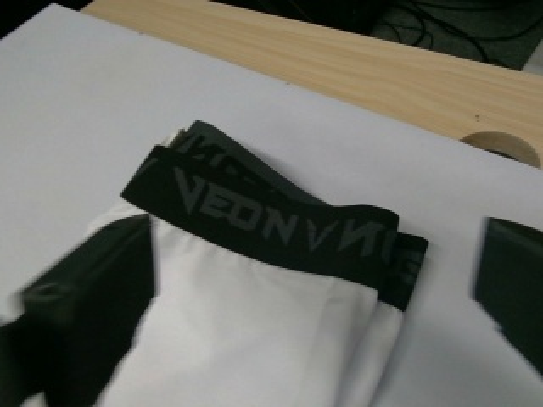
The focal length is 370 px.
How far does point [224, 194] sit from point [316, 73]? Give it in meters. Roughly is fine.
0.18 meters.

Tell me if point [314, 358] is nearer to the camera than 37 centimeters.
Yes.

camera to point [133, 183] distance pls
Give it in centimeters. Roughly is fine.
21 centimeters.

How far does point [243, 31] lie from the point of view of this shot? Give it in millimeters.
380 millimeters.

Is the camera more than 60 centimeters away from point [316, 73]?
No.

